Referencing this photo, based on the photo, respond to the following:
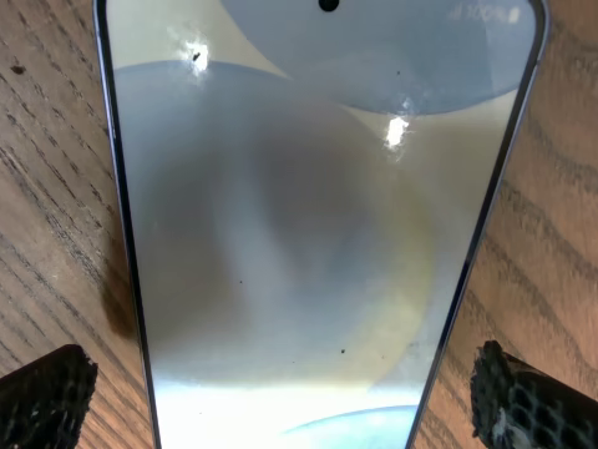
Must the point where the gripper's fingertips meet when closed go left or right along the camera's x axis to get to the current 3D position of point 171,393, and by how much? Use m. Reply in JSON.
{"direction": "left", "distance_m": 0.030}

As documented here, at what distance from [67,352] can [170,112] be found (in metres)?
0.06

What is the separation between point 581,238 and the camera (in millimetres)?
104

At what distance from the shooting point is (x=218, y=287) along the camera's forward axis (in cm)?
8.9

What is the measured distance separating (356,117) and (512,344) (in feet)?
0.29

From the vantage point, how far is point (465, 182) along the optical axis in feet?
0.27

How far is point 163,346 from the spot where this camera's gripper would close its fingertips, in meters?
0.03

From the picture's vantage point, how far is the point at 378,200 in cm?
8.1

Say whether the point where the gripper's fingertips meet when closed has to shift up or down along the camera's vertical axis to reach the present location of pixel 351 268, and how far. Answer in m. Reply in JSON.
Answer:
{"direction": "up", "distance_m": 0.024}

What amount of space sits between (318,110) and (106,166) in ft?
0.15

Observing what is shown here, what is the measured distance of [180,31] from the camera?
65 mm

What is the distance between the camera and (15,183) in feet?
0.28

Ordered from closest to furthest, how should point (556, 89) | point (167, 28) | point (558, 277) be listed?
point (167, 28) < point (556, 89) < point (558, 277)

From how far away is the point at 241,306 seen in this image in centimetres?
9.1

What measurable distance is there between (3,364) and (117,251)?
5.1 cm

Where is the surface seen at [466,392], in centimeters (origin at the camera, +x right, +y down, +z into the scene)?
(5.2, 5.2, 12.7)

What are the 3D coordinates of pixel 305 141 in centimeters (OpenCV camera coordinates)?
(0.1, -1.5, 7.5)

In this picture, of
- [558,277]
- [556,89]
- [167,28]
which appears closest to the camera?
[167,28]

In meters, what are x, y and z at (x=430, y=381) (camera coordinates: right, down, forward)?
(0.035, 0.042, 0.109)

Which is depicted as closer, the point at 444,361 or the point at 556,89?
the point at 556,89

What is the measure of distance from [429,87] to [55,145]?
74 mm

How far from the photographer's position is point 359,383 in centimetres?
10.6

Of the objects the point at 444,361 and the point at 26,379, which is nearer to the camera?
the point at 26,379

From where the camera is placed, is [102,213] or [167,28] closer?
[167,28]

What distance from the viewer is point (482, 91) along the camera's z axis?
7.2 centimetres

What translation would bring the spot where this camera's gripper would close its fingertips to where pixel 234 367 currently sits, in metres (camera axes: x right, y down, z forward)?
(-0.012, 0.002, 0.005)
